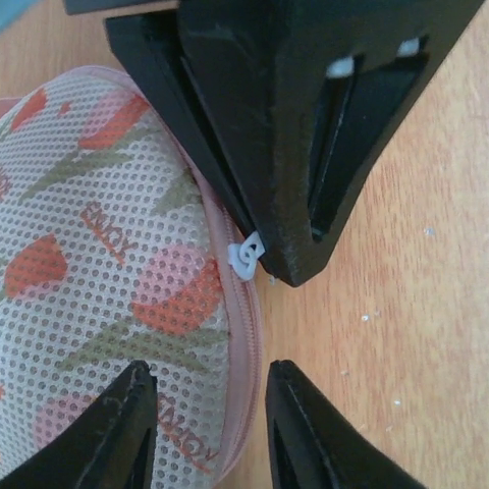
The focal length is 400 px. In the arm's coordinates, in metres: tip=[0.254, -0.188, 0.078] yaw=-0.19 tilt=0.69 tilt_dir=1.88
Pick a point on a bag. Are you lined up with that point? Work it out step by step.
Bag: at (64, 259)
Where the gripper would land if lowered vertically: (228, 374)
Gap right in the image: about -0.051 m
Gap up in the image: about 0.032 m
Image right, in the arm's axes = (cos(yaw), sin(yaw)) = (cos(-0.19), sin(-0.19)) = (0.982, -0.189)
Image up, in the arm's axes = (-sin(yaw), cos(yaw)) = (0.189, 0.982)
Move = gap right * image right + gap up * image up = -0.051 * (0.982, -0.189) + 0.032 * (0.189, 0.982) = (-0.044, 0.041) m
New position = tip + move = (0.254, -0.188) + (-0.044, 0.041) = (0.210, -0.147) m
Length of the move = sqrt((-0.044)^2 + 0.041^2) = 0.060 m
Lined up (within 0.02 m)? 0.060 >= 0.02, so no
